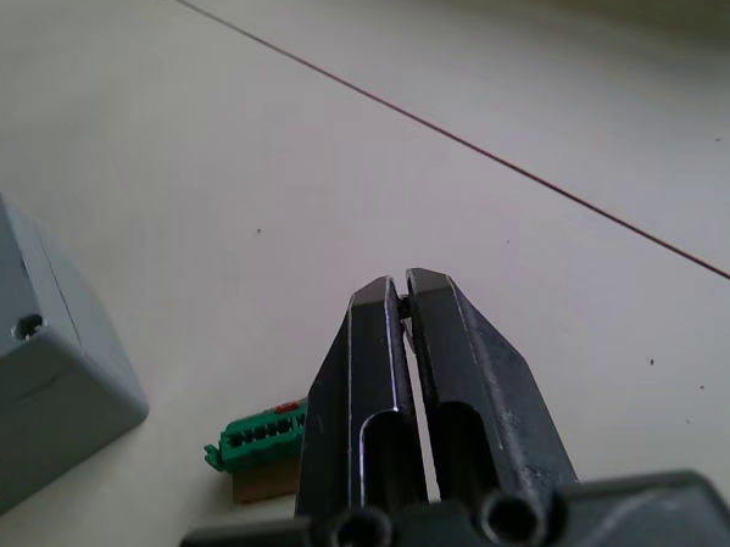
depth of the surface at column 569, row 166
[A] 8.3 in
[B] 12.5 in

[A] 8.3 in

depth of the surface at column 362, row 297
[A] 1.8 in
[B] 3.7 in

[B] 3.7 in

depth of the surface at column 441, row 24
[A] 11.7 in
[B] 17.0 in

[A] 11.7 in

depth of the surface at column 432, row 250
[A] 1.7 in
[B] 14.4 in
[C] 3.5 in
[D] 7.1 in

[D] 7.1 in

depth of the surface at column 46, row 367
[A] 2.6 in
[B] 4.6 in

[B] 4.6 in

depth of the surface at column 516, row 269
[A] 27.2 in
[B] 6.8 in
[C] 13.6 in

[B] 6.8 in

